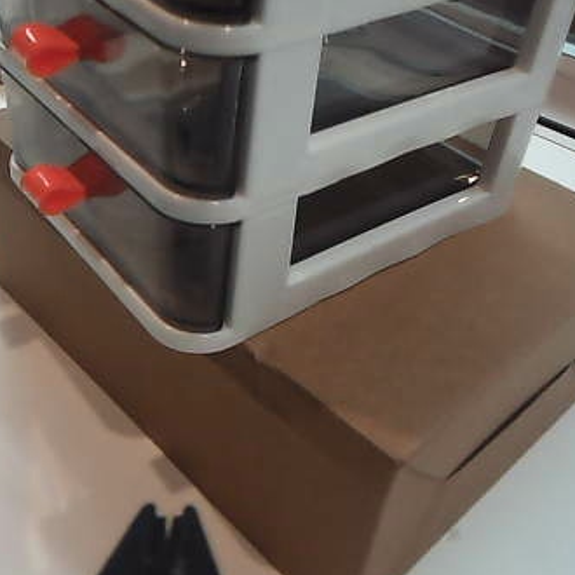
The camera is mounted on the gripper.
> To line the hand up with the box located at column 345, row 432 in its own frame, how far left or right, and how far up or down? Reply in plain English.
In gripper coordinates, pointing the fingers straight at the box located at column 345, row 432 calls for a shift of 3.6 cm right and 8.7 cm down.
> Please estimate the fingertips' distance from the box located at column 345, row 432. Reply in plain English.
The gap between the jaw tips and the box located at column 345, row 432 is about 13.9 cm.
